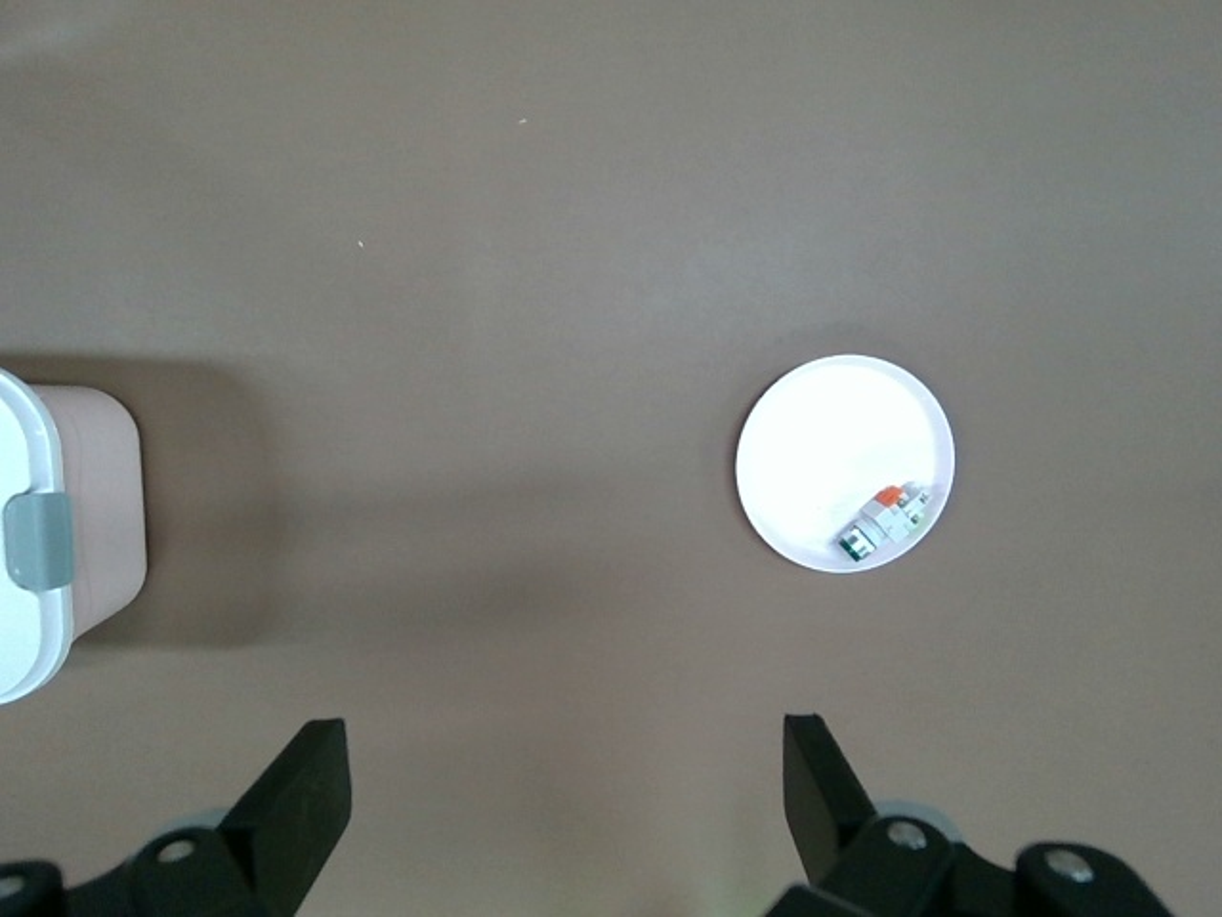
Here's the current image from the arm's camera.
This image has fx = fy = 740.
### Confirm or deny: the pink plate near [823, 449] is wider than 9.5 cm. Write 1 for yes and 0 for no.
1

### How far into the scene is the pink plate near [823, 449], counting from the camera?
632 mm

